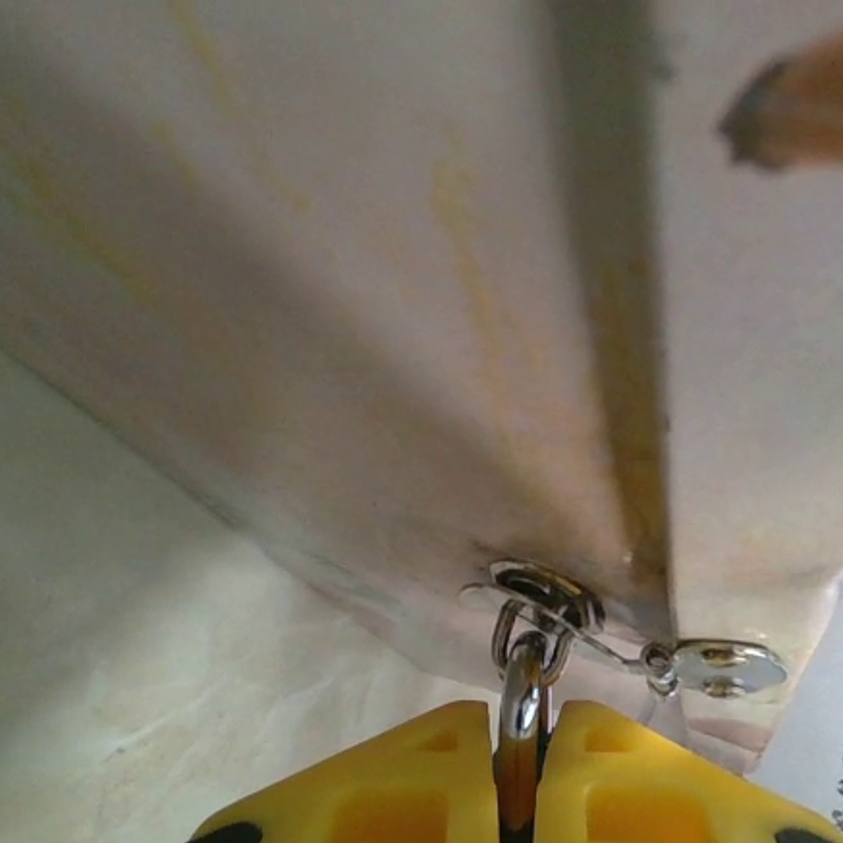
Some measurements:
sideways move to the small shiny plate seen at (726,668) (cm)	right 2.6
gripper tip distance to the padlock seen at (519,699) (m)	0.015
